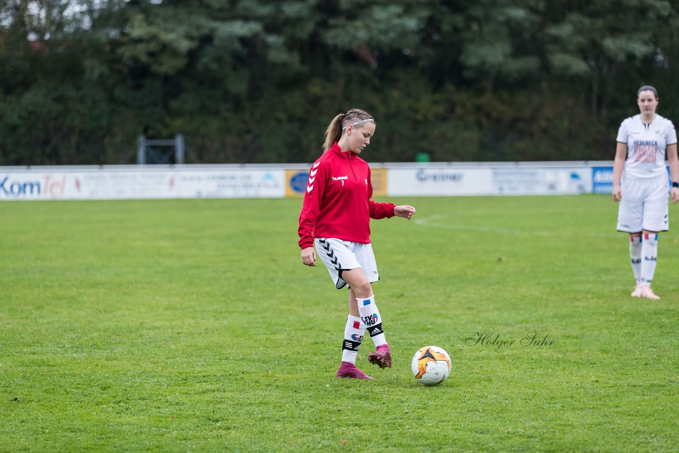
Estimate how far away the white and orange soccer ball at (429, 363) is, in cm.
1114.1
